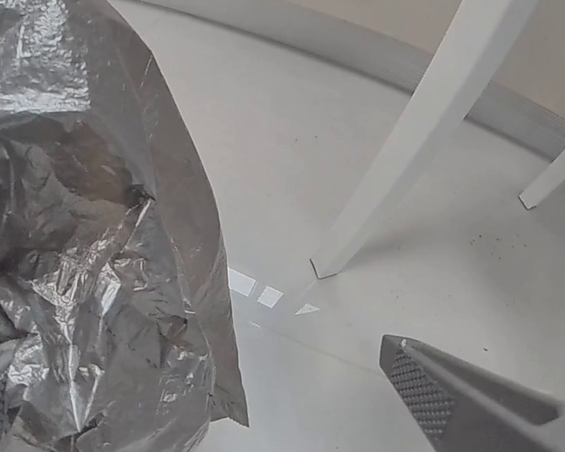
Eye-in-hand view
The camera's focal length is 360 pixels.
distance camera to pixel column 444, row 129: 0.211 metres
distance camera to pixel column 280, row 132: 0.487 metres
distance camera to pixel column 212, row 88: 0.503 metres
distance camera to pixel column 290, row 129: 0.494 metres
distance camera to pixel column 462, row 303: 0.421 metres
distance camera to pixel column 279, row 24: 0.562 metres
